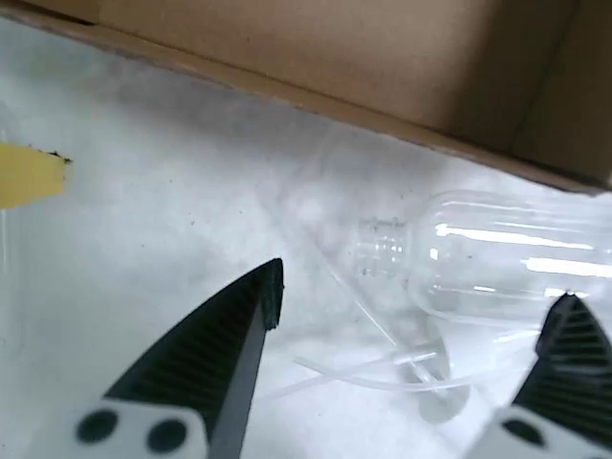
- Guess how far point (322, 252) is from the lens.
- Its depth is about 16.3 centimeters.
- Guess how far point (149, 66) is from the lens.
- Its depth is about 14.9 centimeters.
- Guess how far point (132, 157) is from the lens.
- Its depth is about 15.7 centimeters.
